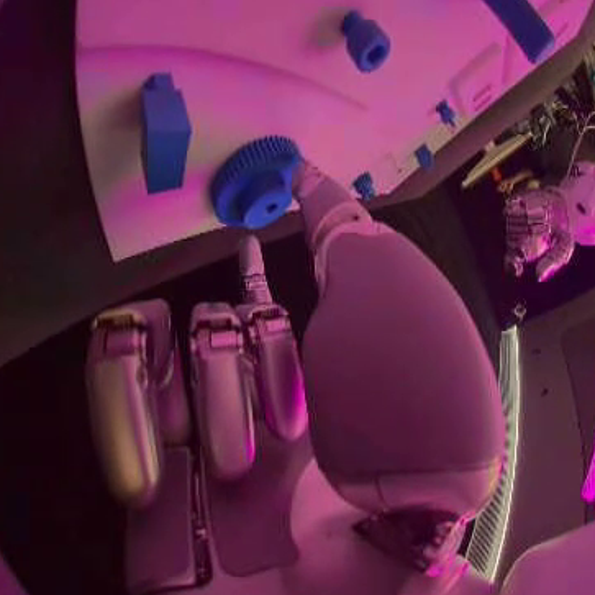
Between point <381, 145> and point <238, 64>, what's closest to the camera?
Point <238, 64>

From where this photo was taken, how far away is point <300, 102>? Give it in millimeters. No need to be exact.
92 millimetres

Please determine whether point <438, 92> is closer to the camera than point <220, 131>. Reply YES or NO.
NO

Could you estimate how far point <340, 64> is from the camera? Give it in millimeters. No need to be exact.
68 millimetres

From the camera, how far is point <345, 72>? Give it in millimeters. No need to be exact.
74 millimetres

